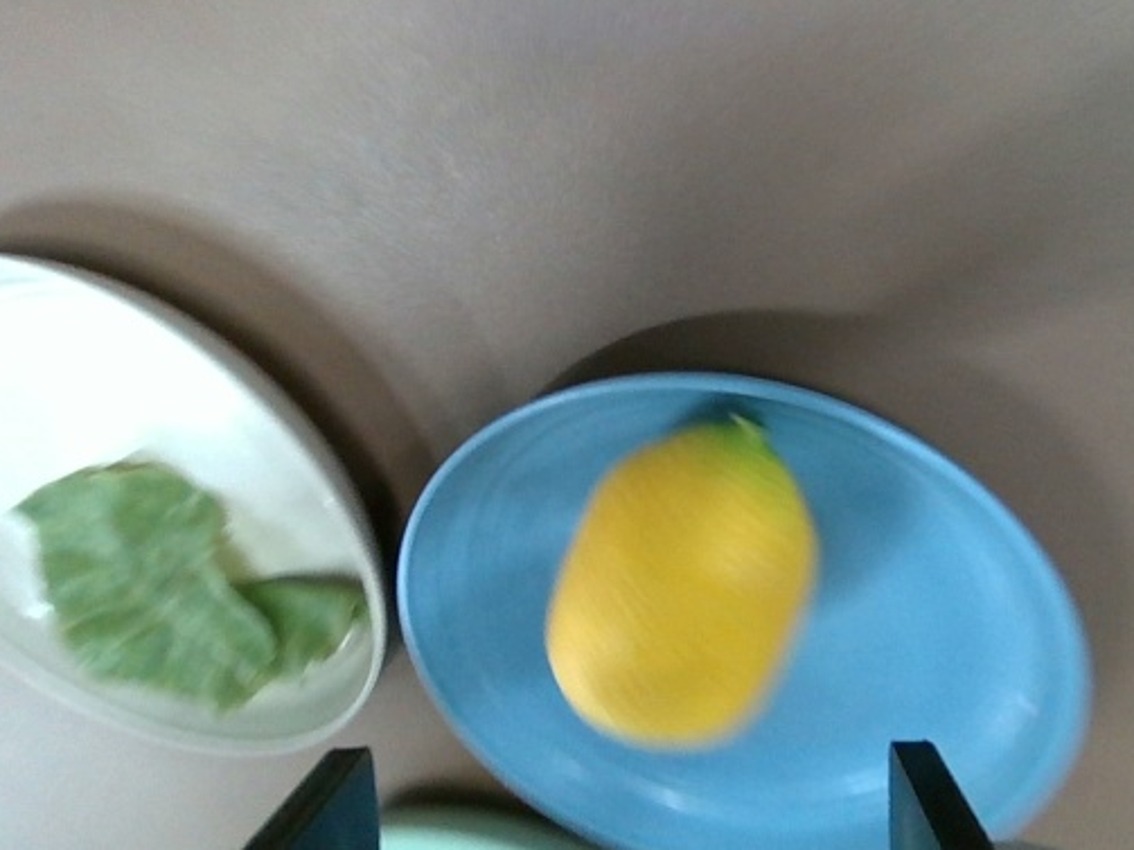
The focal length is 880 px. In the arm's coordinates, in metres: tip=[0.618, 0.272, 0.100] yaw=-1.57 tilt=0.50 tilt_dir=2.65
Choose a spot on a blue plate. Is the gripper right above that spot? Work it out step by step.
Blue plate: at (959, 663)
Going straight down, the gripper lands at: (683, 622)
Error right in the image: about 0.069 m
Error up in the image: about -0.055 m
Image right, in the arm's axes = (cos(yaw), sin(yaw)) = (cos(-1.57), sin(-1.57)) = (0.001, -1.000)
Image up, in the arm's axes = (-sin(yaw), cos(yaw)) = (1.000, 0.001)
Move = error right * image right + error up * image up = 0.069 * (0.001, -1.000) + (-0.055) * (1.000, 0.001) = (-0.055, -0.069) m
New position = tip + move = (0.618, 0.272) + (-0.055, -0.069) = (0.563, 0.203) m
Distance to move = sqrt((-0.055)^2 + (-0.069)^2) = 0.088 m
Lined up (within 0.02 m)? 0.088 >= 0.02, so no
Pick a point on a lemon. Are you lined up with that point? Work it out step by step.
Lemon: at (684, 582)
Going straight down, the gripper lands at: (683, 622)
Error right in the image: about -0.001 m
Error up in the image: about 0.008 m
Image right, in the arm's axes = (cos(yaw), sin(yaw)) = (cos(-1.57), sin(-1.57)) = (0.001, -1.000)
Image up, in the arm's axes = (-sin(yaw), cos(yaw)) = (1.000, 0.001)
Move = error right * image right + error up * image up = -0.001 * (0.001, -1.000) + 0.008 * (1.000, 0.001) = (0.008, 0.001) m
New position = tip + move = (0.618, 0.272) + (0.008, 0.001) = (0.626, 0.273) m
Distance to move = sqrt(0.008^2 + 0.001^2) = 0.008 m
Lined up (within 0.02 m)? 0.008 < 0.02, so yes
